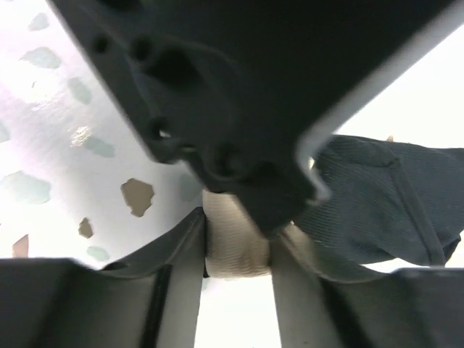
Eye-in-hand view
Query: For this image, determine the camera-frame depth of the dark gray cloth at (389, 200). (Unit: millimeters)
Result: 169
